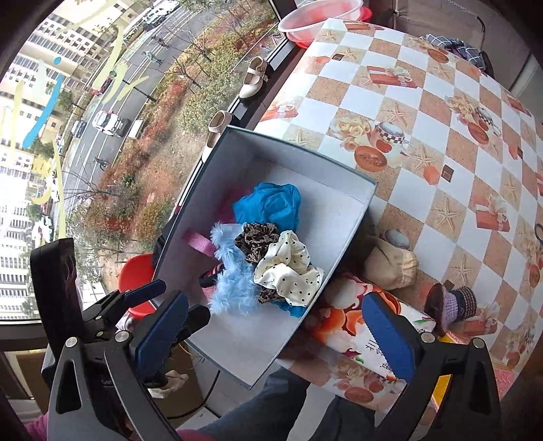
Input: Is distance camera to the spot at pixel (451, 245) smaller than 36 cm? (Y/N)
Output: Y
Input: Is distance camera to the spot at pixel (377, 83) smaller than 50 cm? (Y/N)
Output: Y
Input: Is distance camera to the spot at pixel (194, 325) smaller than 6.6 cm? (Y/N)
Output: N
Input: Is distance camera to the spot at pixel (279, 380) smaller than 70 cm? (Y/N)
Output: Y
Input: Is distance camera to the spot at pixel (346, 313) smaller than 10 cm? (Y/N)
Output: N
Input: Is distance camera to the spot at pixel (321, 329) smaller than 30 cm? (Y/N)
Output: Y
